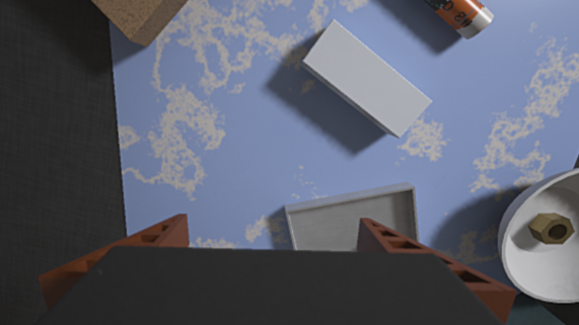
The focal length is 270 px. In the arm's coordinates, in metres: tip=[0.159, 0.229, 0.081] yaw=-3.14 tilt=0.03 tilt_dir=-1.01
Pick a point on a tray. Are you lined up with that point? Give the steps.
Tray: at (345, 217)
Going straight down, the gripper lands at: (275, 162)
Offset right in the picture ~ 0.070 m
Offset up in the picture ~ -0.053 m
Picture right, in the arm's axes = (cos(yaw), sin(yaw)) = (cos(-3.14), sin(-3.14)) = (-1.000, -0.002)
Picture up, in the arm's axes = (-sin(yaw), cos(yaw)) = (0.002, -1.000)
Move = offset right * picture right + offset up * picture up = 0.070 * (-1.000, -0.002) + (-0.053) * (0.002, -1.000) = (-0.070, 0.053) m
Goal = tip + move = (0.159, 0.229) + (-0.070, 0.053) = (0.089, 0.282) m
Distance to move = sqrt((-0.070)**2 + 0.053**2) = 0.088 m
Lined up (within 0.02 m)? 0.088 >= 0.02, so no
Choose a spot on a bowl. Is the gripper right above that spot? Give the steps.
Bowl: at (550, 262)
Going straight down, the gripper lands at: (275, 162)
Offset right in the picture ~ 0.269 m
Offset up in the picture ~ -0.092 m
Picture right, in the arm's axes = (cos(yaw), sin(yaw)) = (cos(-3.14), sin(-3.14)) = (-1.000, -0.002)
Picture up, in the arm's axes = (-sin(yaw), cos(yaw)) = (0.002, -1.000)
Move = offset right * picture right + offset up * picture up = 0.269 * (-1.000, -0.002) + (-0.092) * (0.002, -1.000) = (-0.269, 0.091) m
Goal = tip + move = (0.159, 0.229) + (-0.269, 0.091) = (-0.110, 0.320) m
Distance to move = sqrt((-0.269)**2 + 0.091**2) = 0.284 m
Lined up (within 0.02 m)? 0.284 >= 0.02, so no
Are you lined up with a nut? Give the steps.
Nut: at (556, 233)
Going straight down, the gripper lands at: (275, 162)
Offset right in the picture ~ 0.264 m
Offset up in the picture ~ -0.060 m
Picture right, in the arm's axes = (cos(yaw), sin(yaw)) = (cos(-3.14), sin(-3.14)) = (-1.000, -0.002)
Picture up, in the arm's axes = (-sin(yaw), cos(yaw)) = (0.002, -1.000)
Move = offset right * picture right + offset up * picture up = 0.264 * (-1.000, -0.002) + (-0.060) * (0.002, -1.000) = (-0.264, 0.059) m
Goal = tip + move = (0.159, 0.229) + (-0.264, 0.059) = (-0.105, 0.288) m
Distance to move = sqrt((-0.264)**2 + 0.059**2) = 0.271 m
Lined up (within 0.02 m)? 0.271 >= 0.02, so no
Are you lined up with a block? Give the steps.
Block: at (365, 80)
Going straight down, the gripper lands at: (275, 162)
Offset right in the picture ~ 0.068 m
Offset up in the picture ~ 0.074 m
Picture right, in the arm's axes = (cos(yaw), sin(yaw)) = (cos(-3.14), sin(-3.14)) = (-1.000, -0.002)
Picture up, in the arm's axes = (-sin(yaw), cos(yaw)) = (0.002, -1.000)
Move = offset right * picture right + offset up * picture up = 0.068 * (-1.000, -0.002) + 0.074 * (0.002, -1.000) = (-0.068, -0.074) m
Goal = tip + move = (0.159, 0.229) + (-0.068, -0.074) = (0.091, 0.155) m
Distance to move = sqrt((-0.068)**2 + (-0.074)**2) = 0.100 m
Lined up (within 0.02 m)? 0.100 >= 0.02, so no
